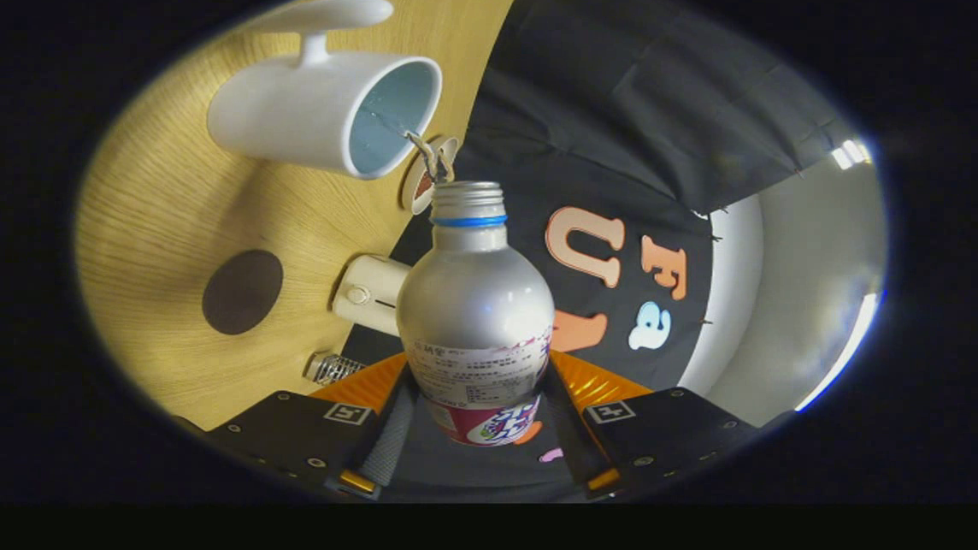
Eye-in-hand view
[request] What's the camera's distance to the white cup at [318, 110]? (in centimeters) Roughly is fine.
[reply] 7 cm or so.
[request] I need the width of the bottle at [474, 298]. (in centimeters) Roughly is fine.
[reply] Something like 6 cm.
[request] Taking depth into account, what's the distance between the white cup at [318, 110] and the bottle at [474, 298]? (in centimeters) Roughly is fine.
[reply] My estimate is 9 cm.
